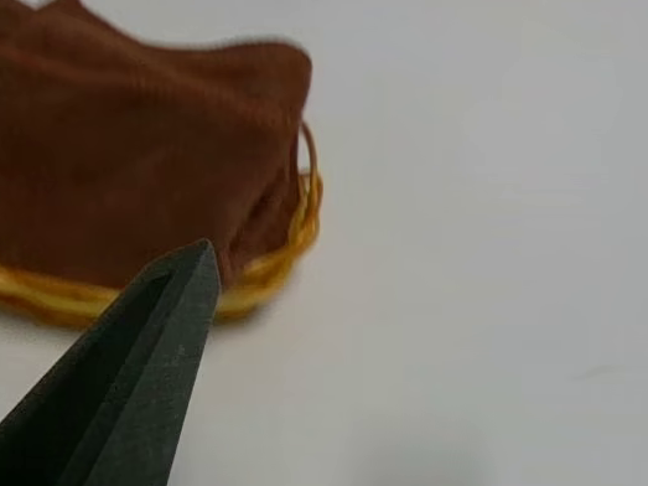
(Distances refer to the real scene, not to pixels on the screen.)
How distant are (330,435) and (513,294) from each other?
0.097 metres

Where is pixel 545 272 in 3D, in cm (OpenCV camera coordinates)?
(9.2, 1.2, 32.3)

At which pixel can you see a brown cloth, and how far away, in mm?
[35,122], 256 mm

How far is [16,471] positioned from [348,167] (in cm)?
28.5

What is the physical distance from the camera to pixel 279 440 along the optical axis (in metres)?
0.269

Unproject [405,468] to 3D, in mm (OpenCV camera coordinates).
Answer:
(27, 75, 262)

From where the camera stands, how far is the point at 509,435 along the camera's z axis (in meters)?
0.271

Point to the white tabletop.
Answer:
(566, 222)

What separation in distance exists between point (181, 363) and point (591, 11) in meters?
0.418

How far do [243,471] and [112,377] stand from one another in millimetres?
176

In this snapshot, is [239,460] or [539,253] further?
[539,253]

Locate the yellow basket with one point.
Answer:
(58, 298)

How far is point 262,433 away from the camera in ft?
0.887

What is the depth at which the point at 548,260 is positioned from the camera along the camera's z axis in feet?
1.074

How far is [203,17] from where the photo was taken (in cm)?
43.6

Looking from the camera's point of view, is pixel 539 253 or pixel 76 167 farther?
pixel 539 253

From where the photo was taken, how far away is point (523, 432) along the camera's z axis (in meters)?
0.272

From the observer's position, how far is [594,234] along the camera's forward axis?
339 mm

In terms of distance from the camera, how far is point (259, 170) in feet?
0.765

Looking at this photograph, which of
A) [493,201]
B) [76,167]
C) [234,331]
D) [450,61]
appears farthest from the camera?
[450,61]
